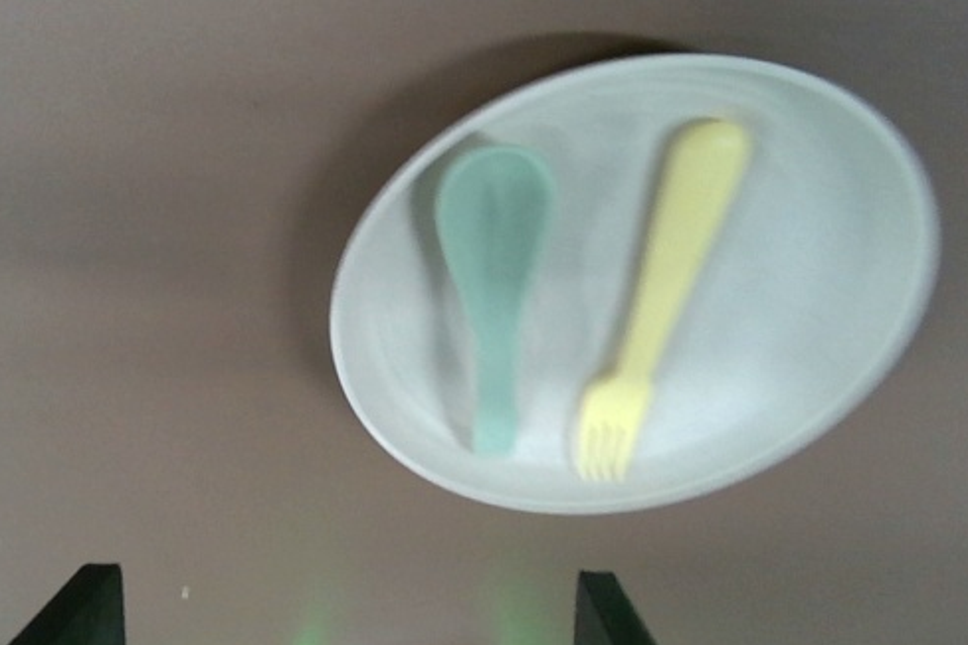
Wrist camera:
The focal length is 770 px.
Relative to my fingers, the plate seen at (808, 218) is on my right.
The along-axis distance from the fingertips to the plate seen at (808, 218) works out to 106mm.
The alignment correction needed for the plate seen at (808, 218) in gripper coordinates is 150mm to the right and 89mm up.
